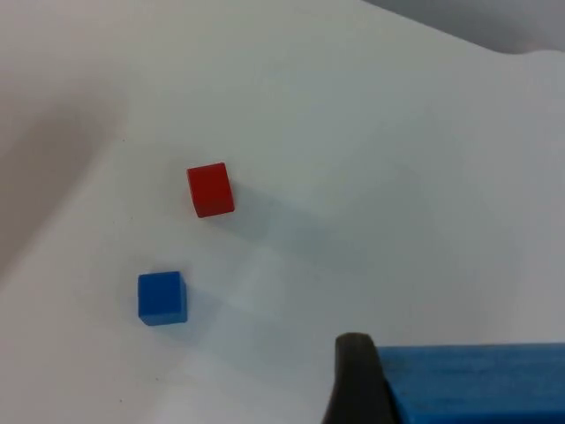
Question: Work out how far point x=71, y=44 is from the camera's viewpoint.
Answer: approx. 47.9 centimetres

Question: Depth reading at point x=470, y=233?
Answer: approx. 42.6 centimetres

Question: Find the distance between point x=159, y=92 and the camera.
Answer: approx. 46.4 centimetres

Question: What's the depth of point x=231, y=54 in this frame?
Answer: approx. 48.4 centimetres

Question: Measure how far point x=84, y=322 and point x=351, y=29 are from each other.
Answer: approx. 34.5 centimetres

